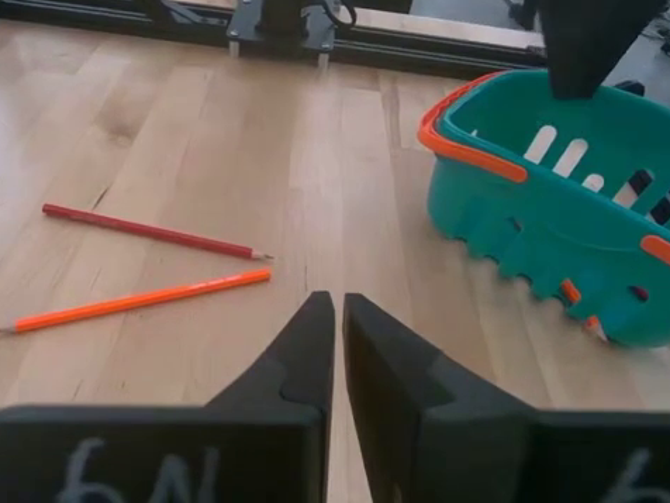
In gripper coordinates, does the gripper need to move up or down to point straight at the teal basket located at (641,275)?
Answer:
down
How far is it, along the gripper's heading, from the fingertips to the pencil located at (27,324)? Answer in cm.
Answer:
14.4 centimetres
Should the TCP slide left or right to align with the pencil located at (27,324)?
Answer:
left
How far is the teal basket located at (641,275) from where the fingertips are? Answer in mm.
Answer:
252 millimetres
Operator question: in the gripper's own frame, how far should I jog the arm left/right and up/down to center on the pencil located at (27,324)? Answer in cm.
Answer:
left: 16.8 centimetres, down: 8.3 centimetres
